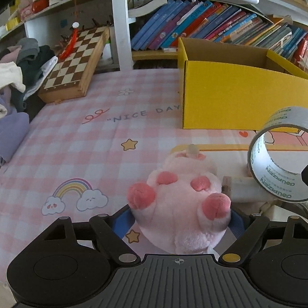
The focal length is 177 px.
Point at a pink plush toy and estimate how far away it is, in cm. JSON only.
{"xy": [179, 202], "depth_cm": 12.3}
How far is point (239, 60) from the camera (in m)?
0.378
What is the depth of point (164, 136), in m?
0.279
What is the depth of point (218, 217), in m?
0.113
